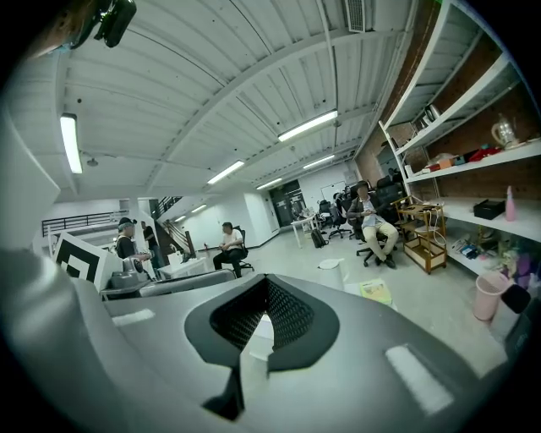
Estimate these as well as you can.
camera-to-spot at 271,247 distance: 4.6m.
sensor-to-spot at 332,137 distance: 3.4m.
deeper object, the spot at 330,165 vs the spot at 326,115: The spot at 330,165.
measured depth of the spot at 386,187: 2.0m.
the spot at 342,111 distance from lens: 2.2m.
